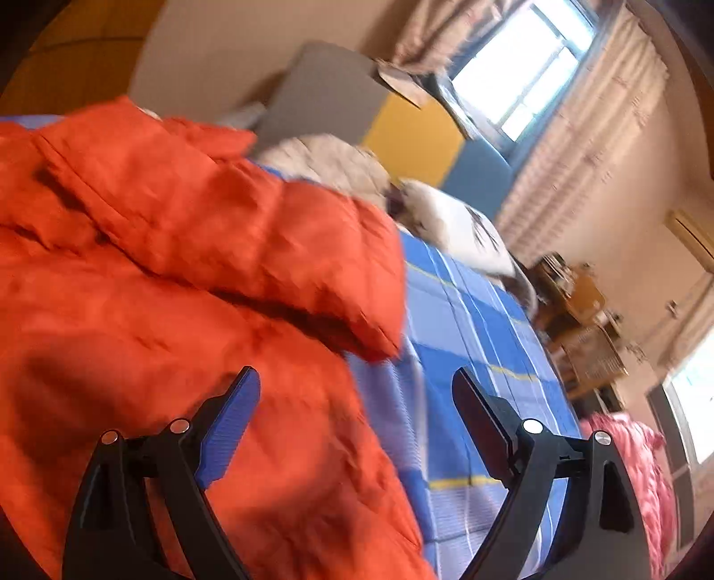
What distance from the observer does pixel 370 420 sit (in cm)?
17.7

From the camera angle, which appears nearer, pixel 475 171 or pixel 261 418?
pixel 261 418

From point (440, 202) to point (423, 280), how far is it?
0.485 metres

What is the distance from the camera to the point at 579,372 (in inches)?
37.85

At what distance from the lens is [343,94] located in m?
0.760

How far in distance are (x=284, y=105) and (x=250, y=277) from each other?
88.7 centimetres

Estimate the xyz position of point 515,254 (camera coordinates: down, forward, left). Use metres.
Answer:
(-0.245, 1.379, -0.902)

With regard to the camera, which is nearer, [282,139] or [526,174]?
[282,139]

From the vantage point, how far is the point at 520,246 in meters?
1.341

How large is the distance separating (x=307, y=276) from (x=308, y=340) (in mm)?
41

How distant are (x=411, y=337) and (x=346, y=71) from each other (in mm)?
937

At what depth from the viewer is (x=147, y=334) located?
106 millimetres

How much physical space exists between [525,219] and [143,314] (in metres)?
1.565

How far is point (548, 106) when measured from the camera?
855 millimetres

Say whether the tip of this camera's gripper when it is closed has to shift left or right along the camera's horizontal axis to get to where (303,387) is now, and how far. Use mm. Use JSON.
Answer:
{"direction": "left", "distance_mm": 30}

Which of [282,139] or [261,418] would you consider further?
[282,139]

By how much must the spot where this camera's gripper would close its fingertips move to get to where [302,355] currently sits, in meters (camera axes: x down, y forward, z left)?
(-0.002, 0.029, 0.034)

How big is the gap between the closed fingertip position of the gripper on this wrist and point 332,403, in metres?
0.031

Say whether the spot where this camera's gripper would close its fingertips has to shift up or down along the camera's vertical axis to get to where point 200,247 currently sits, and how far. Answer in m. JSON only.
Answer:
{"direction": "up", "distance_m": 0.065}

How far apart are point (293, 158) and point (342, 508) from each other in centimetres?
72.9

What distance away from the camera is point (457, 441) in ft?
0.669

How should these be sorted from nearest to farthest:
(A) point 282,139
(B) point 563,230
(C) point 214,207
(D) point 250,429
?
(D) point 250,429 < (C) point 214,207 < (A) point 282,139 < (B) point 563,230

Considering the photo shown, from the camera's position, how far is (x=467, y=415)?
0.093 metres

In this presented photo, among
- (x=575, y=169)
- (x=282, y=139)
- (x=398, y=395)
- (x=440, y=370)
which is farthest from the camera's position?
(x=575, y=169)

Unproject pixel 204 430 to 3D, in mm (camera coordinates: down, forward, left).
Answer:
(40, 66, 46)

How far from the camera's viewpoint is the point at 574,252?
1.551m

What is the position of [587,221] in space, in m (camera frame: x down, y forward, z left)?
(-0.534, 1.364, -1.608)
